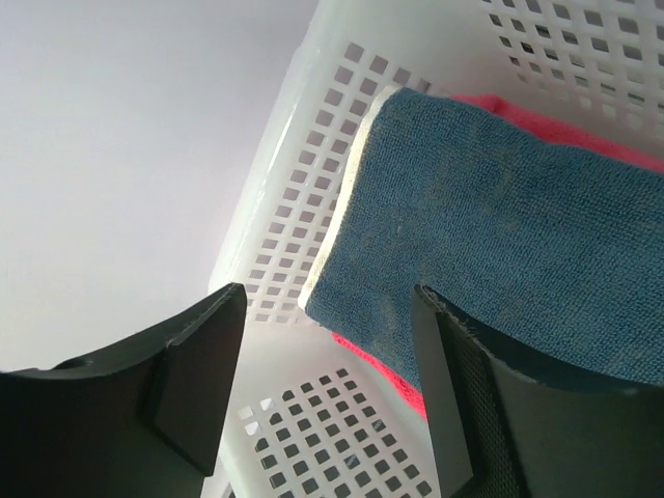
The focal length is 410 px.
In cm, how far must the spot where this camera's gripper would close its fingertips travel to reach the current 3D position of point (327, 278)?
6.9

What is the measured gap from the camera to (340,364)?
26.5 centimetres

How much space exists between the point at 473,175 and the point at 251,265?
4.77 inches

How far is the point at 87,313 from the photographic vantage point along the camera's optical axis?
230mm

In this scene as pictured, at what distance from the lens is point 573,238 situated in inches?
5.78

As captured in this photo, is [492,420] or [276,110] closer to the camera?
[492,420]

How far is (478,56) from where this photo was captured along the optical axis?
0.596 feet

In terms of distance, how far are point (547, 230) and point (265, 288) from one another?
0.15 meters

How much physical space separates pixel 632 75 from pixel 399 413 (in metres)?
0.20

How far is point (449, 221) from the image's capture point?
0.17 m

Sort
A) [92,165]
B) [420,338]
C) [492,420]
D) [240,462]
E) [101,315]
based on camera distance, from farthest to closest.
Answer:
[101,315]
[240,462]
[92,165]
[420,338]
[492,420]

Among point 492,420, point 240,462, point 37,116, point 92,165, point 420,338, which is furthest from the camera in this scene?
point 240,462

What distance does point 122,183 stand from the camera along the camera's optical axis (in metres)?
0.20

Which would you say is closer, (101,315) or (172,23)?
(172,23)

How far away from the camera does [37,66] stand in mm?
154

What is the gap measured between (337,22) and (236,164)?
3.66 inches

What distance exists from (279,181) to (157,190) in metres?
0.07

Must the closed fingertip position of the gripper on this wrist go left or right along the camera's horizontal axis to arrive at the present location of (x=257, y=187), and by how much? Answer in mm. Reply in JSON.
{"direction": "left", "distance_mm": 34}

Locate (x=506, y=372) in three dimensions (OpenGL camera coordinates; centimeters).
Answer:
(3.2, -2.3, -7.6)

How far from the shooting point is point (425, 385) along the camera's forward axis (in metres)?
0.13

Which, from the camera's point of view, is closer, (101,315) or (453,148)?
(453,148)

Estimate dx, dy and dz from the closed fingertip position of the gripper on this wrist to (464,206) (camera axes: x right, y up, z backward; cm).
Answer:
(5.8, 3.5, -2.1)

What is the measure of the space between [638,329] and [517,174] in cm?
6.8

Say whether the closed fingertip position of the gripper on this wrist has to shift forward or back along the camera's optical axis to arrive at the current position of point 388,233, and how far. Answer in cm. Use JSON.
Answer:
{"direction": "forward", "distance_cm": 4.6}

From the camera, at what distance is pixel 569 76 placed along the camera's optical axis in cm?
15.9

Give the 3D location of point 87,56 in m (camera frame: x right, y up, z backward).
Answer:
(-0.098, 0.077, -0.160)

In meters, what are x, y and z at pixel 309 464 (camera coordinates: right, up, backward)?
(-0.013, -0.115, -0.215)
